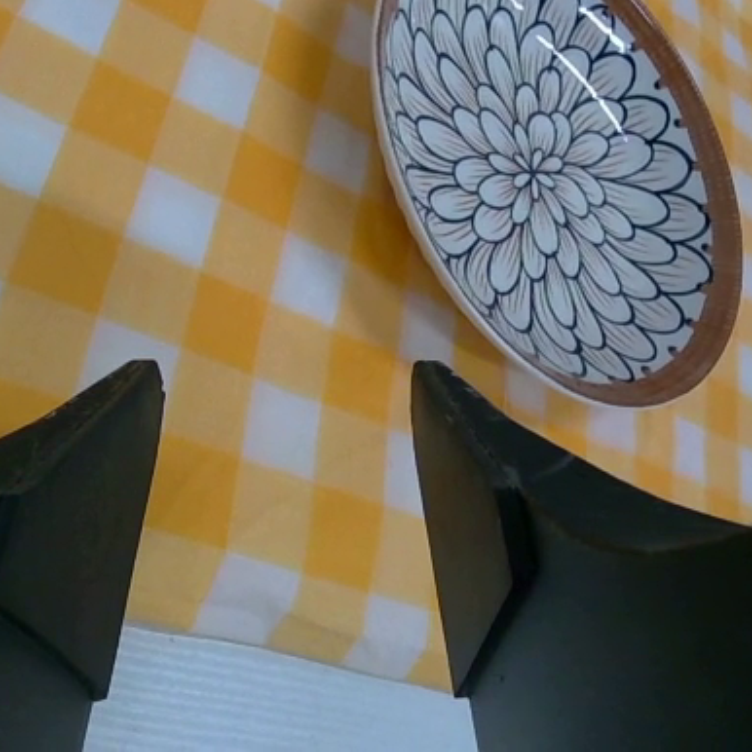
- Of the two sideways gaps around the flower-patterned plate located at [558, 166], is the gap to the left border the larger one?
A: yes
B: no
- A
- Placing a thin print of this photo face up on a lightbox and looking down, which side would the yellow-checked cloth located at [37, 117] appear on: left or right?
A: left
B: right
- A
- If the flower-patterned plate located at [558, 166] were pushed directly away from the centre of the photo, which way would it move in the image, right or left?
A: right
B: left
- A
